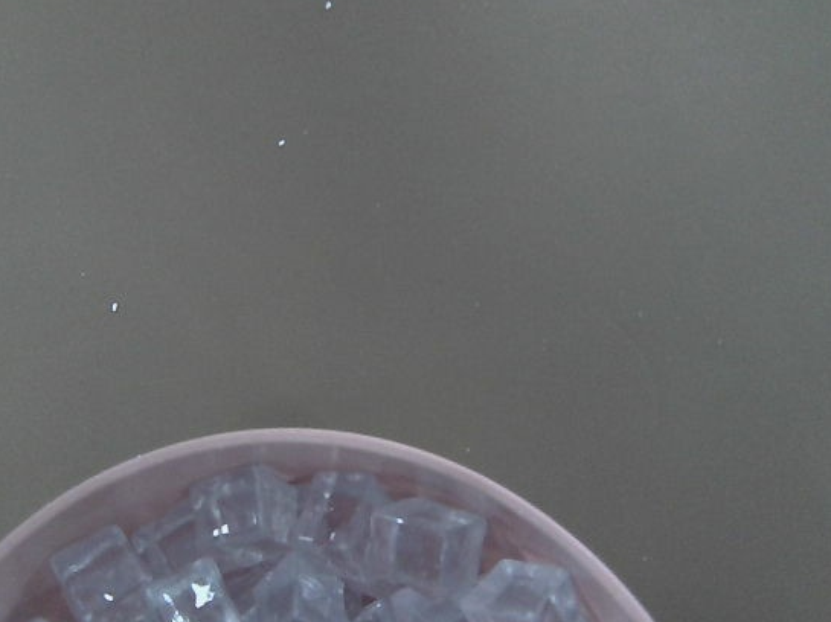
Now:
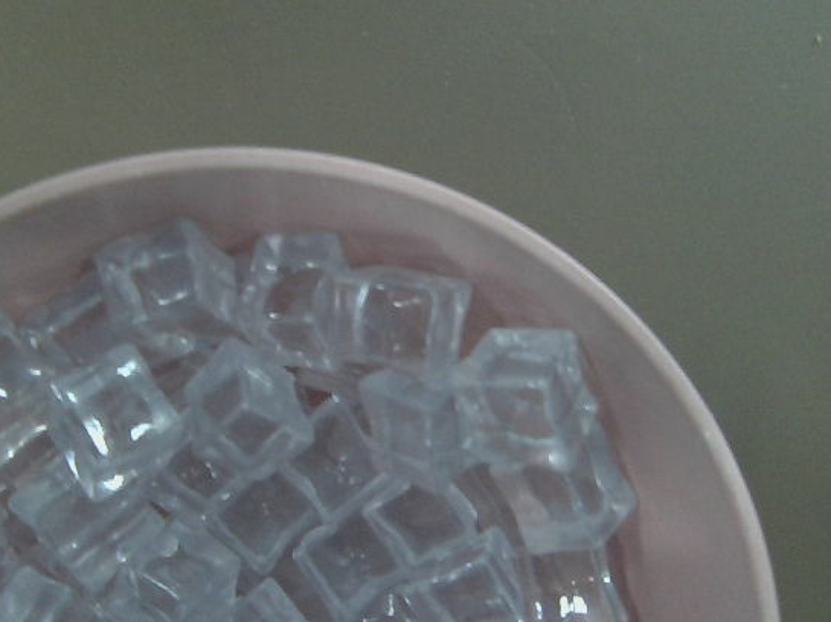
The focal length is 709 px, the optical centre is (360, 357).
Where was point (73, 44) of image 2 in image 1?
[249, 302]
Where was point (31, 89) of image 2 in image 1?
[212, 332]
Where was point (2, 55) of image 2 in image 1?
[195, 305]
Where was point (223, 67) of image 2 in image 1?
[359, 328]
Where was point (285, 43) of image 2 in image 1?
[411, 312]
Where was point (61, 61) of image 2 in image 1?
[238, 313]
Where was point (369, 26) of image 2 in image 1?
[481, 304]
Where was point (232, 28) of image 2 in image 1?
[370, 298]
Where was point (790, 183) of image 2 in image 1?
out of view
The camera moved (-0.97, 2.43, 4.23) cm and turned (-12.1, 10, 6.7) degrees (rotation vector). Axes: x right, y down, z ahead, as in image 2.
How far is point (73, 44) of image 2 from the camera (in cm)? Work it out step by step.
Match in image 1: (249, 302)
Lens distortion: small
Without the rotation = (249, 302) rotated by (12.1, -10, -6.7) degrees = (94, 163)
Shift in y = 163 - 44 = 119 px
Pixels from centre = 163 - 357 = -194 px
Depth = (focal length * move down - pixels from centre * move ahead) / shift = (709 * 2.43 - (-194) * 4.23) / 119 = (1722.87 - (-820.62)) / 119 = 2543.49 / 119 = 21.4 cm
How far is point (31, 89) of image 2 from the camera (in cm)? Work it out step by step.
Match in image 1: (212, 332)
Lens distortion: small
Without the rotation = (212, 332) rotated by (12.1, -10, -6.7) degrees = (59, 200)
Shift in y = 200 - 89 = 111 px
Pixels from centre = 200 - 357 = -157 px
Depth = (focal length * move down - pixels from centre * move ahead) / shift = (709 * 2.43 - (-157) * 4.23) / 111 = (1722.87 - (-664.11)) / 111 = 2386.98 / 111 = 21.5 cm
